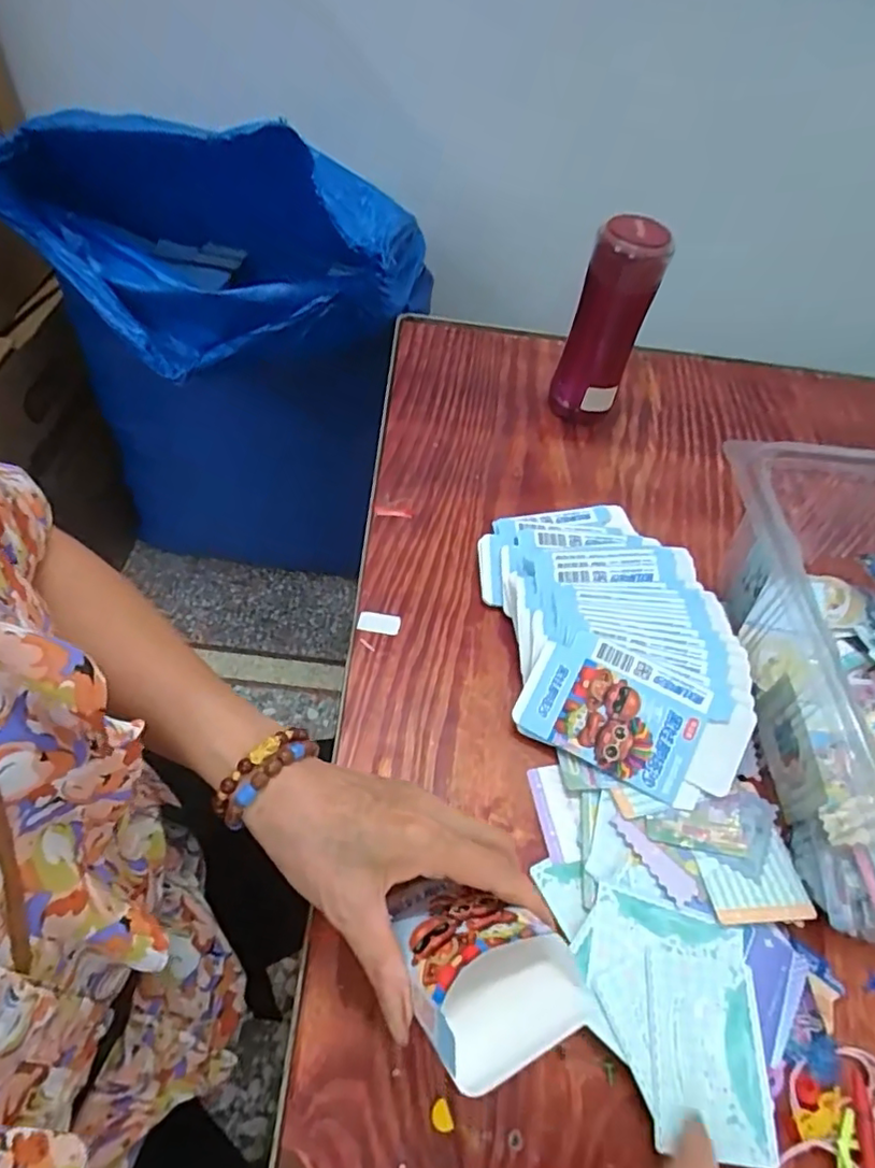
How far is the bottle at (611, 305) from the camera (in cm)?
59.7
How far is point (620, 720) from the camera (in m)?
0.427
